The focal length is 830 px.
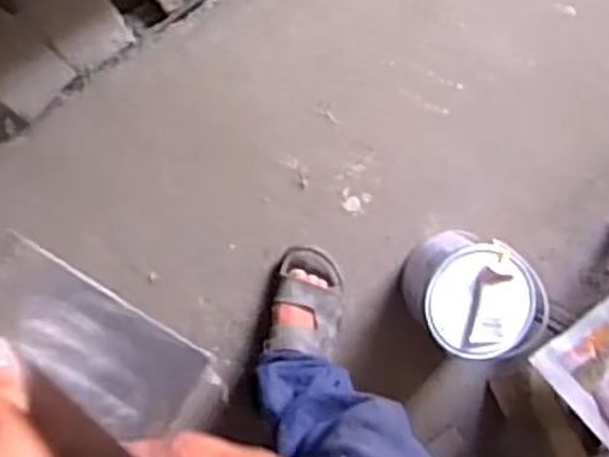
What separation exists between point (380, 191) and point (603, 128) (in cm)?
38.0

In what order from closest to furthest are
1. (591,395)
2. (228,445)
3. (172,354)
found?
(228,445), (172,354), (591,395)

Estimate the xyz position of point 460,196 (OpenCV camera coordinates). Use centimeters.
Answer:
(24.7, -5.1, 129.1)

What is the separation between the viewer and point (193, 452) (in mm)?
442

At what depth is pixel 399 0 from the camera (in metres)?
1.227

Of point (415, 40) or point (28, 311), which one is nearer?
point (28, 311)

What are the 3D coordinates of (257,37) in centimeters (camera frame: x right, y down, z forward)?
(-6.7, -27.4, 119.3)

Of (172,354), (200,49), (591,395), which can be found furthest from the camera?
(200,49)

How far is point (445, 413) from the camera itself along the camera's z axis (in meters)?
1.374

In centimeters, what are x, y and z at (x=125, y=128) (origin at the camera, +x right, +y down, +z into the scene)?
(-26.0, -14.5, 122.1)

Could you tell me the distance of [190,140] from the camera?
1219mm

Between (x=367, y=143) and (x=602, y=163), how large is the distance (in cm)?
39.1

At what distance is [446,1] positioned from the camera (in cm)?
124.3

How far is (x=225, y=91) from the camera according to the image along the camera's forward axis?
1.204 metres

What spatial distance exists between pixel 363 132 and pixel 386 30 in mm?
156

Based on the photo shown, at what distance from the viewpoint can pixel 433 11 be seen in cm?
124.3

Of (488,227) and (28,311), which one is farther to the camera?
(488,227)

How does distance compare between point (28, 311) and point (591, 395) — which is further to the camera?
point (591, 395)

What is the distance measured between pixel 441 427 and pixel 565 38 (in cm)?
66.2

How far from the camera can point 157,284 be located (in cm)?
124.8

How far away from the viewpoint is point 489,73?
4.194 ft

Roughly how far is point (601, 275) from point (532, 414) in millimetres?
251

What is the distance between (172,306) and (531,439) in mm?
577
